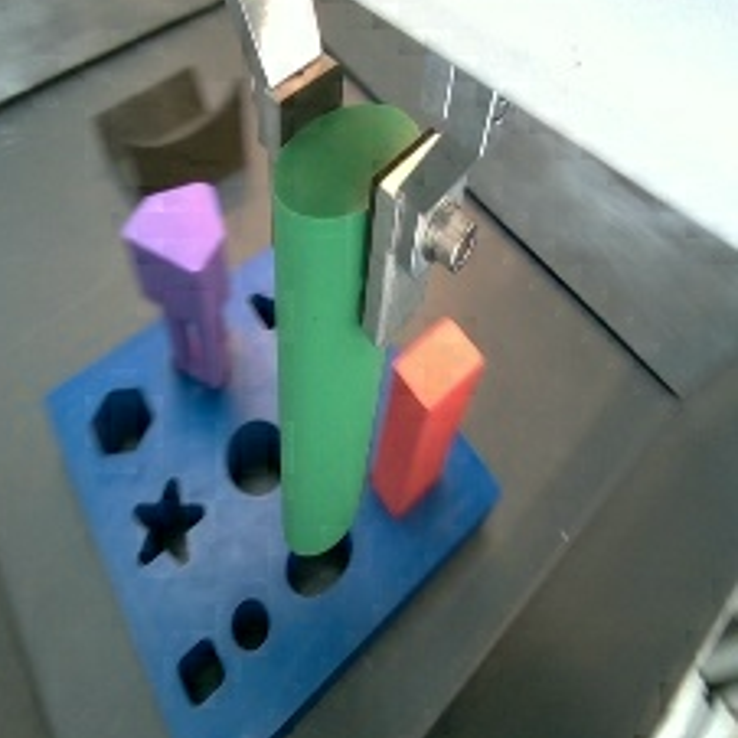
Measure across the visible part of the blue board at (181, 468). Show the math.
Real size ≈ 24.1 cm
Edges: (82, 373), (364, 645)
Size in the image = √((364 − 82)² + (645 − 373)²) = 392 px
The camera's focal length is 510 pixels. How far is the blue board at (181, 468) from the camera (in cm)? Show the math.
Depth = focal length × real size ÷ size in the image = 510 × 24.1 ÷ 392 = 31.4 cm
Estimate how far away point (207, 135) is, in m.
0.49
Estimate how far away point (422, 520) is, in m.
0.33
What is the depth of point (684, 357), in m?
0.43
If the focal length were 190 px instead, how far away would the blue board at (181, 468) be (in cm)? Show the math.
Depth = focal length × real size ÷ size in the image = 190 × 24.1 ÷ 392 = 11.7 cm
